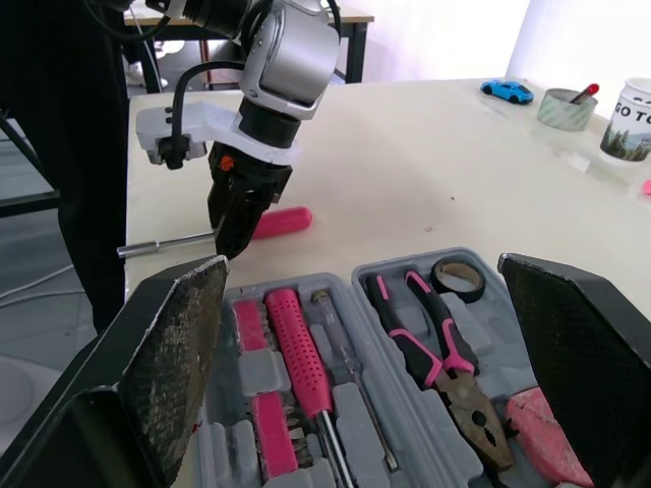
Query: Quick one: depth of pixel (174,306), in centimeters? Number only.
Result: 7.0
Query: Quick one: depth of pixel (482,433), in centimeters? Number only.
Result: 23.0
Query: Quick one: depth of pixel (128,368), in centimeters? Number only.
Result: 5.6
Query: Quick one: depth of pixel (573,311), in centimeters? Number only.
Result: 7.1
Query: Quick one: depth of pixel (594,294), in centimeters? Number only.
Result: 6.9
Query: Quick one: depth of pixel (406,270), in centimeters? Number only.
Result: 33.1
Query: Is pixel (464,100) in excess of 30 cm from the lens? Return a boolean.
Result: true
